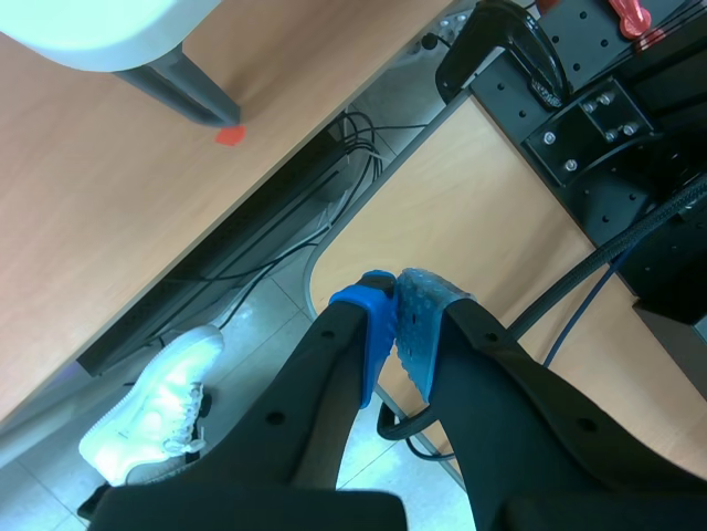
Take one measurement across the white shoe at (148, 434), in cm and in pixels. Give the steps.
Physical size ≈ 23.9 cm
Opposite edges: (108, 480), (212, 364)
Size in pixels = √((212 - 108)² + (480 - 364)²) = 156 px
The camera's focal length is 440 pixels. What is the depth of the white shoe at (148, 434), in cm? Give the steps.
Distance = focal length × physical size / size in pixels = 440 × 23.9 / 156 = 67.4 cm
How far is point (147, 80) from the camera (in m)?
0.269
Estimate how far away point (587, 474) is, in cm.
5.8
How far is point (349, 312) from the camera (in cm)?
10.2
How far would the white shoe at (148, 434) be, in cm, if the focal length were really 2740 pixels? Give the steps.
Distance = focal length × physical size / size in pixels = 2740 × 23.9 / 156 = 419.8 cm
